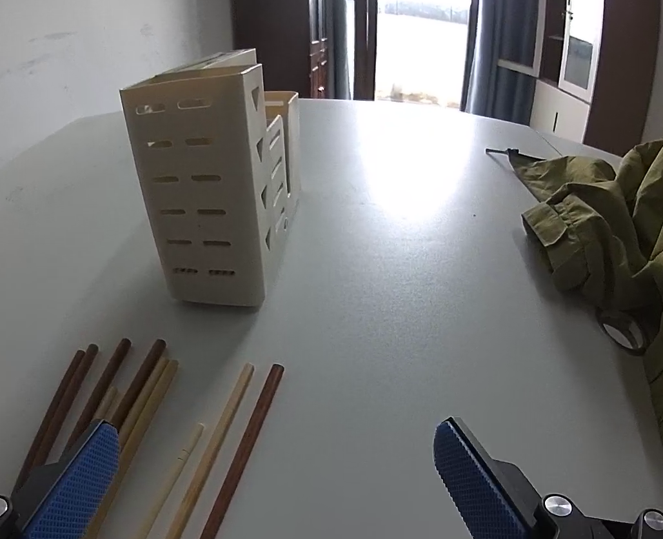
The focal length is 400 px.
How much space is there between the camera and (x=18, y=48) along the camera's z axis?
0.657 metres

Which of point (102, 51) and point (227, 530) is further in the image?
point (102, 51)

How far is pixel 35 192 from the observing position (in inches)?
19.35

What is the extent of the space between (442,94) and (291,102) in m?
3.227

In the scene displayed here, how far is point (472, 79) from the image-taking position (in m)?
2.807

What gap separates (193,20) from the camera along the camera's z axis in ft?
4.988

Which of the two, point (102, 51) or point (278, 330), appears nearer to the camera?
point (278, 330)

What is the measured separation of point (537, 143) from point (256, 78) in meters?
0.703

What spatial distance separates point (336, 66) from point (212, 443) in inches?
125.95

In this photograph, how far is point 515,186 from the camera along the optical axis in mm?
512

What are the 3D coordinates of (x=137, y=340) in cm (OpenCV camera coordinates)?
(-13.8, 4.9, 25.7)

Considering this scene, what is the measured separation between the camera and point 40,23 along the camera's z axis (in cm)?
70.3

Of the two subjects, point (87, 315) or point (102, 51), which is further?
point (102, 51)

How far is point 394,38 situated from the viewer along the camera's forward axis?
114.68 inches

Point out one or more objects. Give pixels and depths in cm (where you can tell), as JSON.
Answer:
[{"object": "tall glass door", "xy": [418, 0]}, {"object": "cream slotted holder", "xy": [215, 180], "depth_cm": 22.7}, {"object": "big white table", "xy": [380, 297], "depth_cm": 30.5}]

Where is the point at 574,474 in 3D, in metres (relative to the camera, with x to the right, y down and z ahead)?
(0.153, 0.116, 0.185)

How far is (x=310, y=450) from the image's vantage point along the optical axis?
19.9 cm

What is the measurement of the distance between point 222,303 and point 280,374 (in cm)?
7.7
